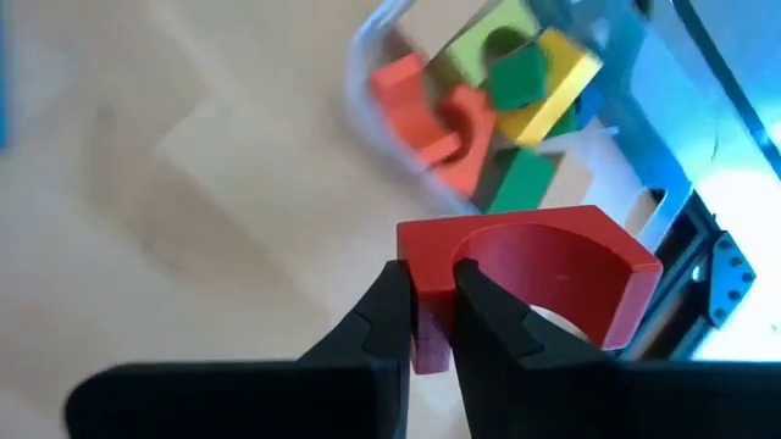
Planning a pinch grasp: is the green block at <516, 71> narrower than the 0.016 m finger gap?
nope
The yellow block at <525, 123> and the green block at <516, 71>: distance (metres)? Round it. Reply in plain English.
It's about 0.03 m.
